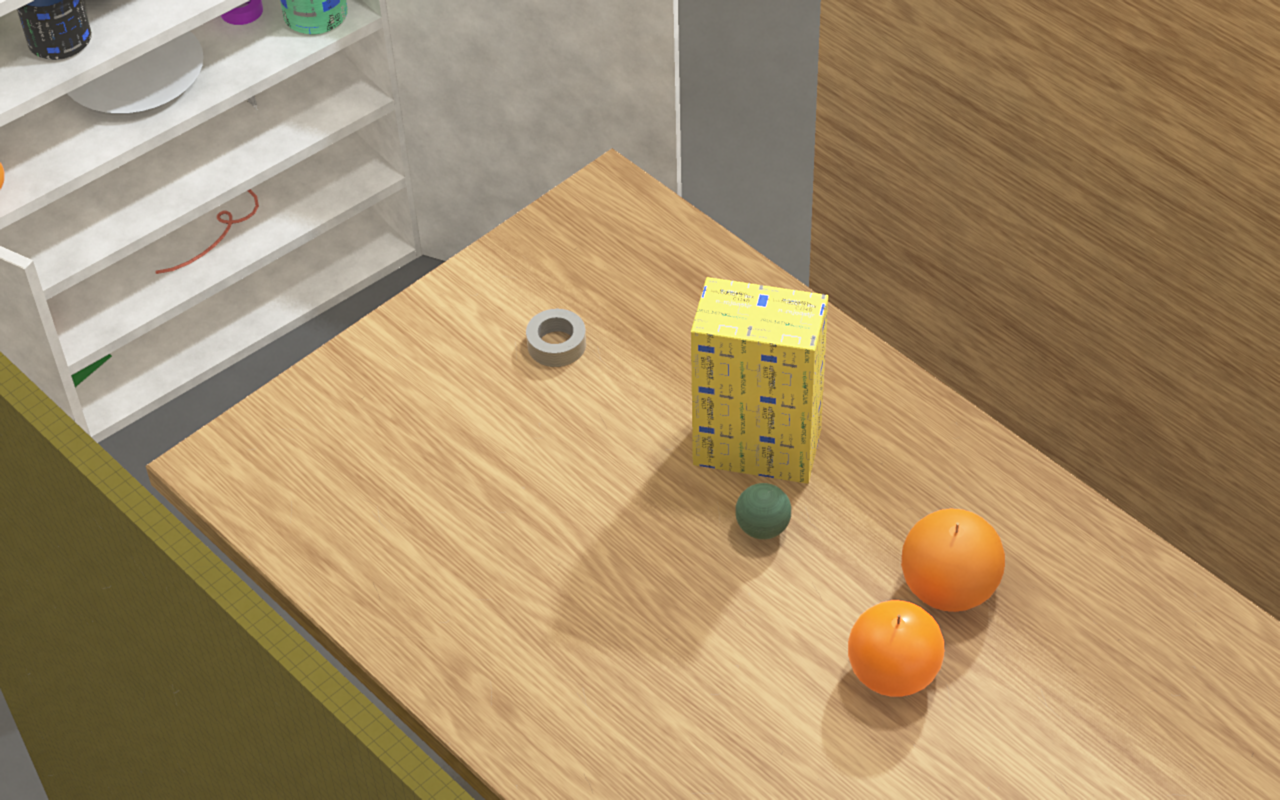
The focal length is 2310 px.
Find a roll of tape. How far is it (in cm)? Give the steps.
Position in the image: (556, 324)
Edges: (527, 338), (585, 338)
Size in the image = 585 − 527 = 58 px
Real size ≈ 5.1 cm
Depth = focal length × real size / size in the image = 2310 × 5.1 / 58 = 203.1 cm
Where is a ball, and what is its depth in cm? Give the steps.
Position in the image: (763, 511)
Edges: (743, 491), (782, 530)
Size in the image = √((782 − 743)² + (530 − 491)²) = 55 px
Real size ≈ 4.5 cm
Depth = focal length × real size / size in the image = 2310 × 4.5 / 55 = 189.0 cm
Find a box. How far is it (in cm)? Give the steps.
Position in the image: (758, 379)
Edges: (691, 370), (822, 390)
Size in the image = √((822 − 691)² + (390 − 370)²) = 133 px
Real size ≈ 10.7 cm
Depth = focal length × real size / size in the image = 2310 × 10.7 / 133 = 185.8 cm
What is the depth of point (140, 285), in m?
3.191
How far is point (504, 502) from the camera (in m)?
1.946
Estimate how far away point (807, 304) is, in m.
1.851
